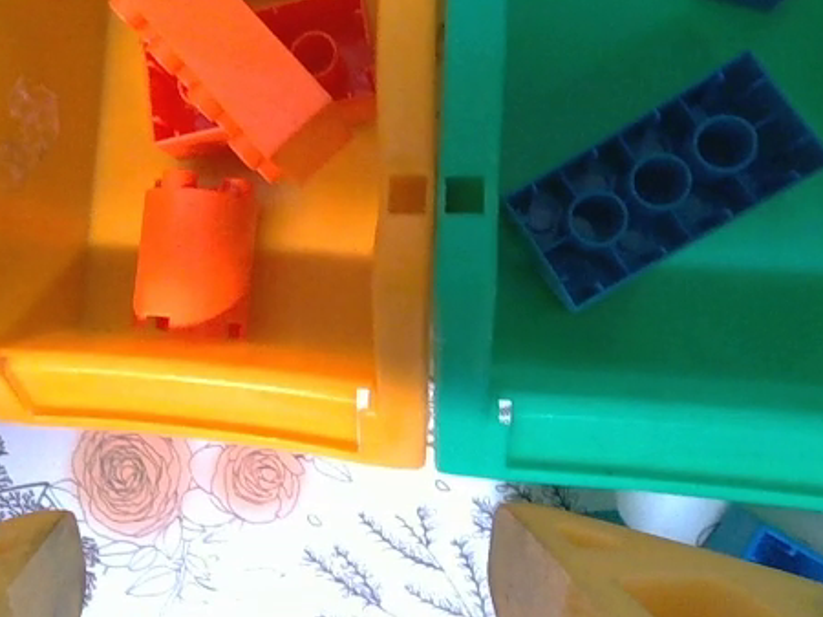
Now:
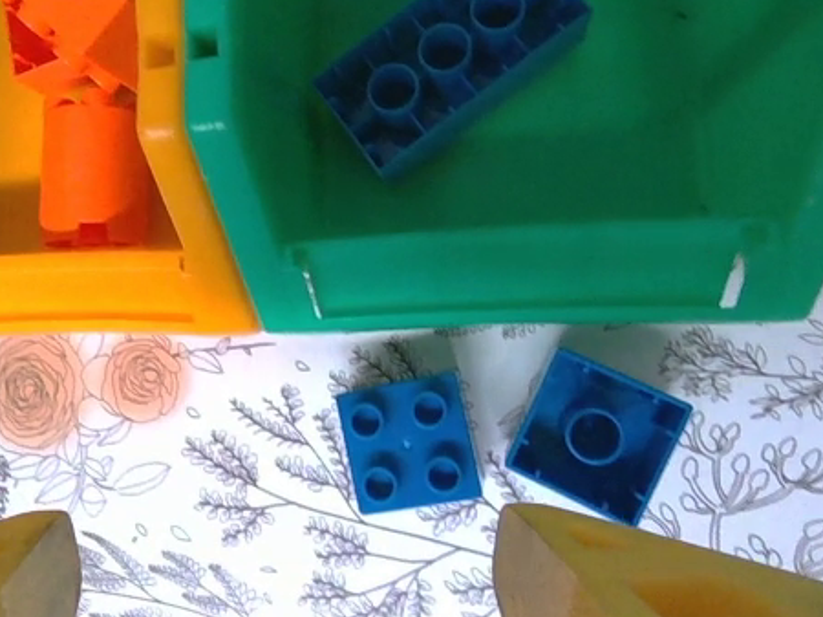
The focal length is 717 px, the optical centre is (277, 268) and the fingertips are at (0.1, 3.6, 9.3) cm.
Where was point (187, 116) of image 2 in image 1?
[437, 276]
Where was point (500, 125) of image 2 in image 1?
[691, 253]
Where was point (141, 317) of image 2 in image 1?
[295, 438]
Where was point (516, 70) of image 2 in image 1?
[739, 214]
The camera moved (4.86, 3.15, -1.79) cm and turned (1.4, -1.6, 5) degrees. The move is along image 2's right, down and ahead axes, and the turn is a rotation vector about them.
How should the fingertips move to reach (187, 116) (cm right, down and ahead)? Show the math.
Same point in image 1: (437, 276)
Lens distortion: small
Corrected for the turn = (437, 276) rotated by (-1.4, 1.6, -5) degrees = (459, 279)
Disparity in x = 459 − 187 = 272 px
Pixels from centre = 459 − 277 = 182 px
Depth = (focal length × move right − pixels from centre × move ahead) ÷ disparity = (717 × 4.86 − 182 × (-1.79)) ÷ 272 = (3484.62 − (-325.78)) ÷ 272 = 3810.4 ÷ 272 = 14.0 cm
Right of the camera = (x − centre x) × depth ÷ focal length = (187 − 277) × 14.0 ÷ 717 = -1.8 cm
Down from the camera = (y − centre y) × depth ÷ focal length = (116 − 268) × 14.0 ÷ 717 = -3.0 cm
From the fingertips = (right, down, depth) − fingertips = (-1.8, -3.0, 14.0) − (0.1, 3.6, 9.3) = (-1.9, -6.6, 4.7) cm
Between the fingers? no
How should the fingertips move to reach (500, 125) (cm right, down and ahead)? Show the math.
Same point in image 1: (691, 253)
Lens distortion: small
Corrected for the turn = (691, 253) rotated by (-1.4, 1.6, -5) degrees = (716, 233)
Disparity in x = 716 − 500 = 216 px
Pixels from centre = 716 − 277 = 439 px
Depth = (focal length × move right − pixels from centre × move ahead) ÷ disparity = (717 × 4.86 − 439 × (-1.79)) ÷ 216 = (3484.62 − (-785.81)) ÷ 216 = 4270.43 ÷ 216 = 19.8 cm
Right of the camera = (x − centre x) × depth ÷ focal length = (500 − 277) × 19.8 ÷ 717 = 6.2 cm
Down from the camera = (y − centre y) × depth ÷ focal length = (125 − 268) × 19.8 ÷ 717 = -3.9 cm
From the fingertips = (right, down, depth) − fingertips = (6.2, -3.9, 19.8) − (0.1, 3.6, 9.3) = (6.1, -7.5, 10.5) cm
Between the fingers? no
